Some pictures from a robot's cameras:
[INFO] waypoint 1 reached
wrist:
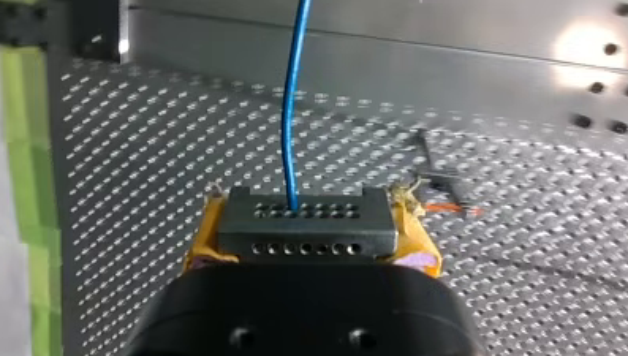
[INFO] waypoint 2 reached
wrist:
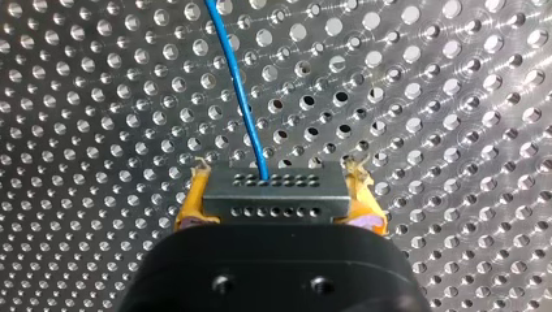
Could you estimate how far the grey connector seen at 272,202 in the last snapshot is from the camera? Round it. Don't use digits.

Eleven centimetres.

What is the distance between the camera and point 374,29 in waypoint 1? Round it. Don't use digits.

Forty-three centimetres.

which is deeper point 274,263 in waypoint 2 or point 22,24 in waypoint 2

Point 22,24 in waypoint 2.

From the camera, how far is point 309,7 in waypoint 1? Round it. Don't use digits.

Forty-four centimetres.

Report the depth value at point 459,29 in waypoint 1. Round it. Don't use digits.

Forty-two centimetres.

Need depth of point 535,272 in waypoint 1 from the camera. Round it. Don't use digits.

Forty-nine centimetres.

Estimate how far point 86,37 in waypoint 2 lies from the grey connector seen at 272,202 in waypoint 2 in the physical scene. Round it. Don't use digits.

Twenty-one centimetres.

